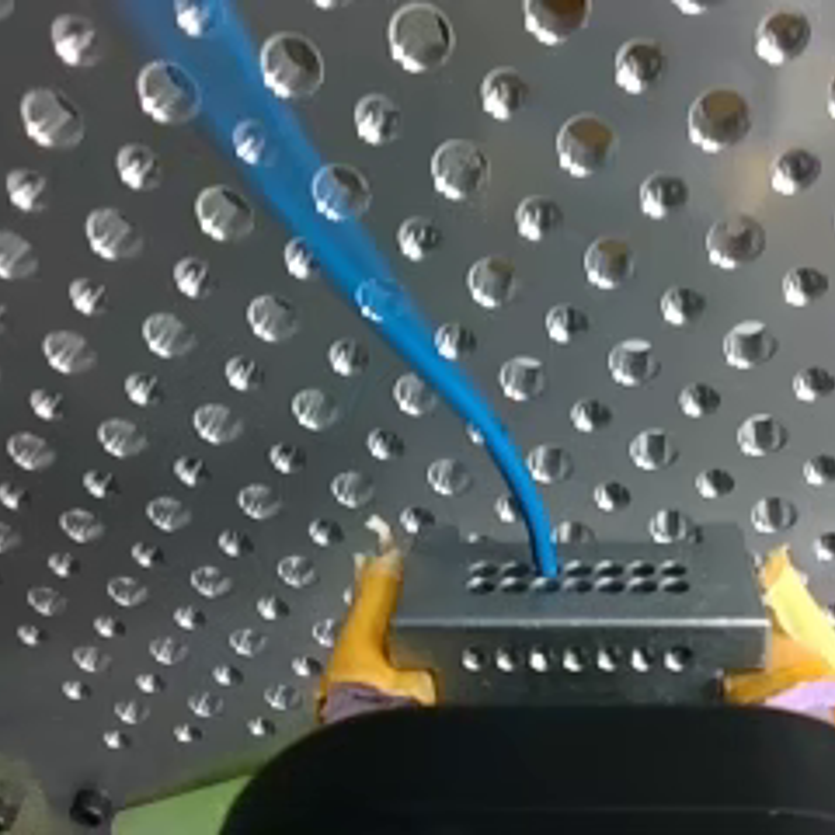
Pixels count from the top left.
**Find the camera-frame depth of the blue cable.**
6.1 inches

